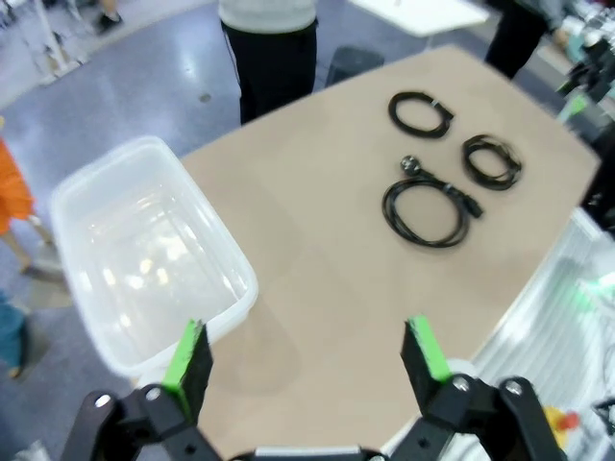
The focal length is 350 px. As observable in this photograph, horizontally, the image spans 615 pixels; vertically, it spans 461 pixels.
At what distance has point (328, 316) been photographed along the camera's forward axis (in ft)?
1.63

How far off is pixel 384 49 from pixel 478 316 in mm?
2500

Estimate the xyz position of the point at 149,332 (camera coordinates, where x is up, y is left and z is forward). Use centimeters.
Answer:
(-14.0, 22.8, 45.6)

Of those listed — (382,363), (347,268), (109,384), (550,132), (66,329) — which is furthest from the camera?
(66,329)

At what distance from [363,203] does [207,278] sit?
0.29 metres

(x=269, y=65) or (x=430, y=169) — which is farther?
(x=269, y=65)

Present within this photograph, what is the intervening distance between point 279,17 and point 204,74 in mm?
1710

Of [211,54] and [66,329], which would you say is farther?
[211,54]

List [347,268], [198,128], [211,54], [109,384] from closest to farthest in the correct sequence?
[347,268] < [109,384] < [198,128] < [211,54]

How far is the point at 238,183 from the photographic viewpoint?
608 mm

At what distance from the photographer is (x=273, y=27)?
743 mm

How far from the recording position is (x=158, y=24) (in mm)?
2586

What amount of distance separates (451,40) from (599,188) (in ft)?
6.11

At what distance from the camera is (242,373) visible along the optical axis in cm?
44.8

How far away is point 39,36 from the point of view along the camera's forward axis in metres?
2.49

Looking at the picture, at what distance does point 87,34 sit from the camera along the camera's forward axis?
254.5 cm

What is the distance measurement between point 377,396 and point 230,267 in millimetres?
272

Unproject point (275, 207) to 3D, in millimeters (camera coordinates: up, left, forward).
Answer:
(48, 53, 587)

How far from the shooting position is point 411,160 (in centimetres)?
62.2

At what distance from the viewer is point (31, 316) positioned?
4.294 feet

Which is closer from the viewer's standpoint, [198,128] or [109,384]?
[109,384]

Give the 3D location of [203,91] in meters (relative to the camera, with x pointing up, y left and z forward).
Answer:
(0.948, 0.680, 2.089)

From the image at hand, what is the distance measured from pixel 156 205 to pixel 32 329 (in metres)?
1.39
